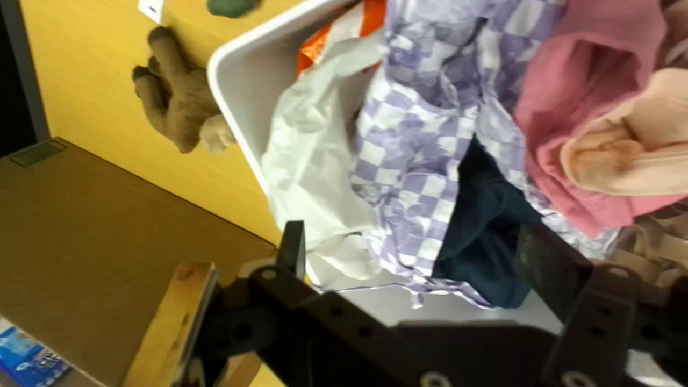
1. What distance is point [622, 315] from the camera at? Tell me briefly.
Somewhere near 8.6 cm.
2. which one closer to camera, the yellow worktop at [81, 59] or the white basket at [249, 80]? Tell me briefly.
The white basket is closer.
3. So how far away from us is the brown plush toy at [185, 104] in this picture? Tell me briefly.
About 43.5 cm.
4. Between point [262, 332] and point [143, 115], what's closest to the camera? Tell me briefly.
Point [262, 332] is in front.
